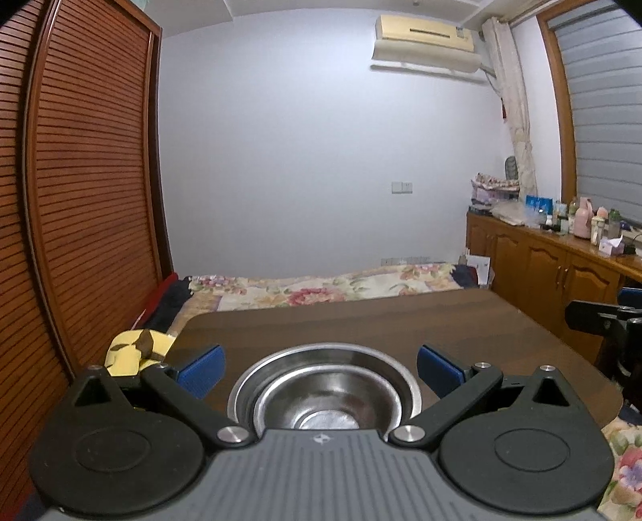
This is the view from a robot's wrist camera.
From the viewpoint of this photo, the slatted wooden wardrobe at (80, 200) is 68 centimetres away.
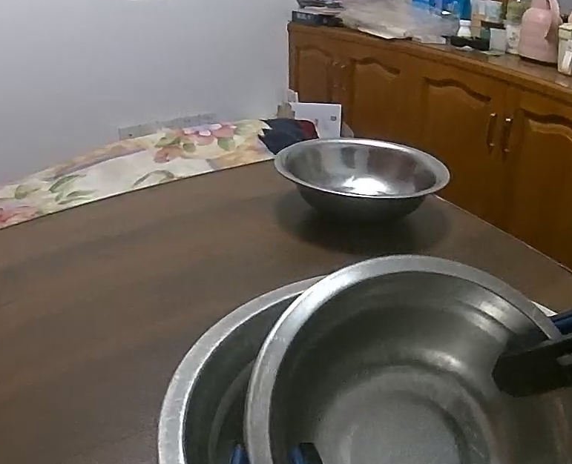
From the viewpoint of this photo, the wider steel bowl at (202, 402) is 17 centimetres away.
